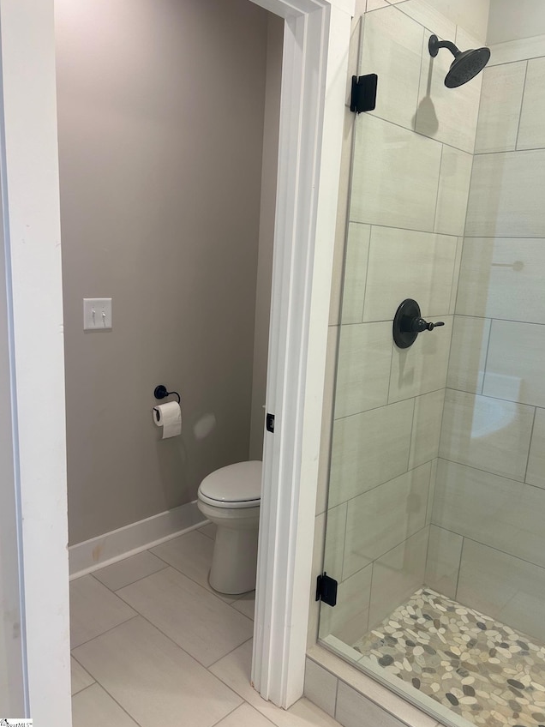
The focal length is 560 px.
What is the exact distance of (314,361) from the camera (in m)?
1.58

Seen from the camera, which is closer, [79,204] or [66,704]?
[66,704]

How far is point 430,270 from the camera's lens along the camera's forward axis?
6.35ft

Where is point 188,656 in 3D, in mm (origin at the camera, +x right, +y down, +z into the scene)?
(-299, 1036, 1979)

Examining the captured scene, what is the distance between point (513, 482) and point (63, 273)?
185 cm

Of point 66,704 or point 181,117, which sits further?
point 181,117

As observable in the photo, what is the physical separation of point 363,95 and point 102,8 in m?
1.21

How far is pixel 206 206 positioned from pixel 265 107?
0.63m

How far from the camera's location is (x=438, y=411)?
2143 mm

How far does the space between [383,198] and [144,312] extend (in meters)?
1.21

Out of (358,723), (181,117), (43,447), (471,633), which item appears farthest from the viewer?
(181,117)

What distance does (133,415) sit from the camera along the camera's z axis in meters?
2.49

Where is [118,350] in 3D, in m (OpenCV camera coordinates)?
(-0.65, -0.06, 2.38)

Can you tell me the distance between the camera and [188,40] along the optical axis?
239 cm

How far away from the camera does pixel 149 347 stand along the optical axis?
2.50m

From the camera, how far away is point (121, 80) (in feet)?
7.20

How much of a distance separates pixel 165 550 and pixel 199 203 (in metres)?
1.63

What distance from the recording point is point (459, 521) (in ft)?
7.17

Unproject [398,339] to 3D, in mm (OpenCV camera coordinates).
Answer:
(423, -79, 1871)

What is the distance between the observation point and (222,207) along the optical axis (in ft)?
8.84

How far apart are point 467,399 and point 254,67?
186 cm

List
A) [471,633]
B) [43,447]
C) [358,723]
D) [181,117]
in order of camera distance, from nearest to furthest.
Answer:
[43,447] < [358,723] < [471,633] < [181,117]
